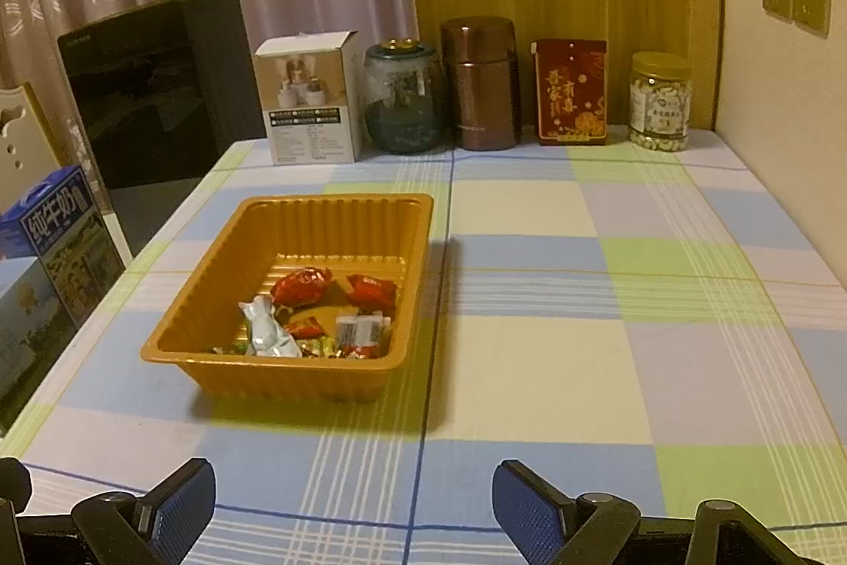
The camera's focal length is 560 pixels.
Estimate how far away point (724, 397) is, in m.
0.387
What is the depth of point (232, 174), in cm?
85.8
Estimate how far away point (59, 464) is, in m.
0.439
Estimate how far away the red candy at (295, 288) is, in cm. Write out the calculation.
True span ≈ 5.9 cm
Endpoints: (271, 295), (330, 280)
Span in the image = √((330 - 271)² + (295 - 280)²) = 61 px
Depth = focal length · true span / span in the image = 560 · 5.9 / 61 = 54.2 cm
